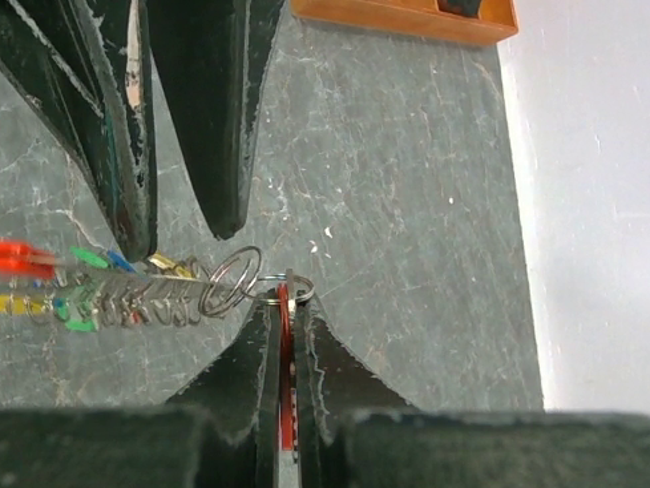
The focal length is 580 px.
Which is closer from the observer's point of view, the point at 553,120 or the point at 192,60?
the point at 192,60

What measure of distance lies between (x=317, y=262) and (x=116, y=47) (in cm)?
42.9

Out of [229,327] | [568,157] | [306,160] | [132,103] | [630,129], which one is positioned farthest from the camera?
[568,157]

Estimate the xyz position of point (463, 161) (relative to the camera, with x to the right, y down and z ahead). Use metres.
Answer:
(0.169, -0.101, 0.713)

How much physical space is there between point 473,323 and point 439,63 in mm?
317

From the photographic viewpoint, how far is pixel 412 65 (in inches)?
26.39

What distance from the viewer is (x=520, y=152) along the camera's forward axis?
2.617 ft

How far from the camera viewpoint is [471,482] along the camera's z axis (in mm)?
32

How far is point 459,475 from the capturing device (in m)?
0.032

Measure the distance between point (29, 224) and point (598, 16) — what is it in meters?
0.700

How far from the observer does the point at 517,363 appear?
0.737 meters

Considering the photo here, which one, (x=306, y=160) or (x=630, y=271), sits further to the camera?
(x=630, y=271)

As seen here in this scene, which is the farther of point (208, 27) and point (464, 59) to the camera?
point (464, 59)

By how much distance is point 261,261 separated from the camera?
491 millimetres

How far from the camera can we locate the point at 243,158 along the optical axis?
5.60 inches

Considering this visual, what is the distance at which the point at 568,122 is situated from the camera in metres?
0.760

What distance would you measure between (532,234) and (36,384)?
2.103 ft

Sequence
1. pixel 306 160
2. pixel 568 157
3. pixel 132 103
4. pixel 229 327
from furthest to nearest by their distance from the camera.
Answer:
pixel 568 157
pixel 306 160
pixel 229 327
pixel 132 103

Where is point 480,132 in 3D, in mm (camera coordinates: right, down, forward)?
(199, -144, 746)

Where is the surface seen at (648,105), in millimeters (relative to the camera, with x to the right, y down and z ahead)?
(381, -164, 692)

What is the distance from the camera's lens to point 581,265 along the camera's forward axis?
2.485 feet

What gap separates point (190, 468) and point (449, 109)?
0.715 meters

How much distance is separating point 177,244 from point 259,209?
0.286 ft
